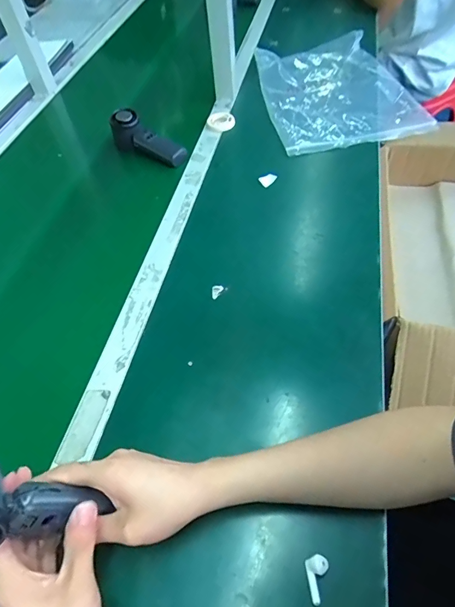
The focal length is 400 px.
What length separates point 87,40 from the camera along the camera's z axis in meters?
1.081

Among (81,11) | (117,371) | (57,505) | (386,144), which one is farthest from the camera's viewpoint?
(81,11)

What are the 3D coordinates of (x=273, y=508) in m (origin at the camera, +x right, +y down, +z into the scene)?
(0.044, 0.197, 0.386)

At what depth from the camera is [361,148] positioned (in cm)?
70.7

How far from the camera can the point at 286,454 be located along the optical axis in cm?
36.9

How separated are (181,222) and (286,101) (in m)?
0.366

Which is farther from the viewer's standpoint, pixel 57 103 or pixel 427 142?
pixel 57 103

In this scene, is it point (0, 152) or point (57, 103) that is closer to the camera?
point (0, 152)

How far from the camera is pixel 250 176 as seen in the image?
699 mm

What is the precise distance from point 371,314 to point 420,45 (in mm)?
1084

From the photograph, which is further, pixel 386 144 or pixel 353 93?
pixel 353 93

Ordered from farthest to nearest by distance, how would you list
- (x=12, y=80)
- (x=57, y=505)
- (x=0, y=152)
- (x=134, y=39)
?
(x=134, y=39)
(x=12, y=80)
(x=0, y=152)
(x=57, y=505)

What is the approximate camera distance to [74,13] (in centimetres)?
117.3

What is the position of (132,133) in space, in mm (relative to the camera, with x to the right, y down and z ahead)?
(-178, -317, 750)

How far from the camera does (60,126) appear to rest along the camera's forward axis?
97.4cm

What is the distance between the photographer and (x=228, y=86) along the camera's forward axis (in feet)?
2.676

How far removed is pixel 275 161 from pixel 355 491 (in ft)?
1.835

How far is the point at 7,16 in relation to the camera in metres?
0.806

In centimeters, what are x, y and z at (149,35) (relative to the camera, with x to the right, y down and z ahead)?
(-31.6, -107.9, 161.5)

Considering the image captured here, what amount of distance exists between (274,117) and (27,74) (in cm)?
57.1

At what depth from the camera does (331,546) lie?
1.212ft

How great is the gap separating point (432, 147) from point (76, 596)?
821 millimetres

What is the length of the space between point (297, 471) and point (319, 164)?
0.517 metres
